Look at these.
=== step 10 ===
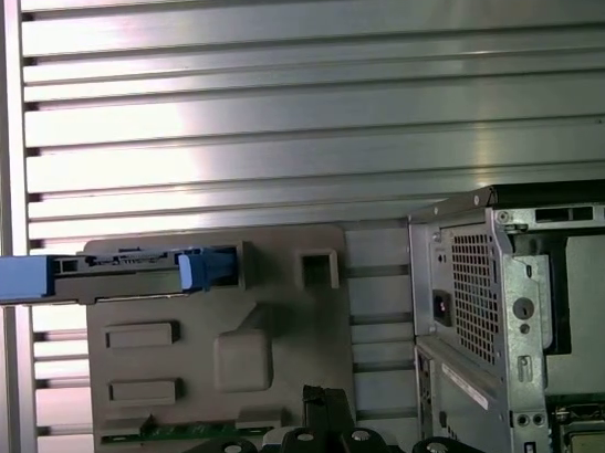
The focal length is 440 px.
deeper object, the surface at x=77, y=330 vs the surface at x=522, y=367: The surface at x=77, y=330
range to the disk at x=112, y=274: 21 centimeters
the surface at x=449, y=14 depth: 38 centimeters
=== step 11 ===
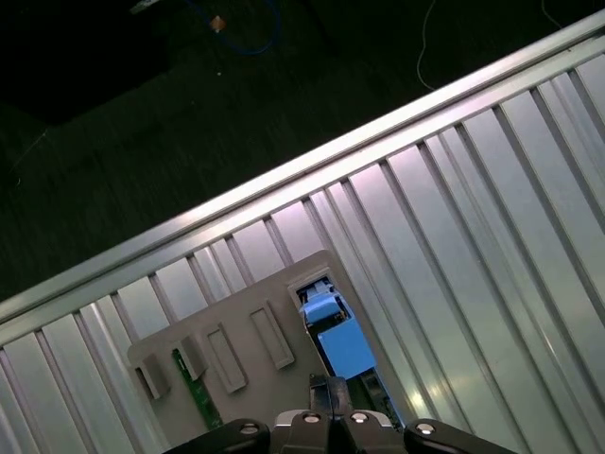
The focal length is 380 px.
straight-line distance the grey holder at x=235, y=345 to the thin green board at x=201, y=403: 5 centimeters
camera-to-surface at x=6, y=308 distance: 34 centimeters
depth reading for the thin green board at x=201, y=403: 31 centimeters
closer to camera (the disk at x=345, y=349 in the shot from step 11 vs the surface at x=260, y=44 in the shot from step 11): The disk at x=345, y=349 in the shot from step 11
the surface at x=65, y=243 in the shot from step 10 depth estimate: 37 centimeters
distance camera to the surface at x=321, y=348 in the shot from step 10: 36 centimeters
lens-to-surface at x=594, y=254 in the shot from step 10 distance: 21 centimeters
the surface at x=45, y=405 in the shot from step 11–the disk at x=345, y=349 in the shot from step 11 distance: 31 centimeters
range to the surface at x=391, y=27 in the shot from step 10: 38 centimeters
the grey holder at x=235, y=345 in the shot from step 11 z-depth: 33 centimeters
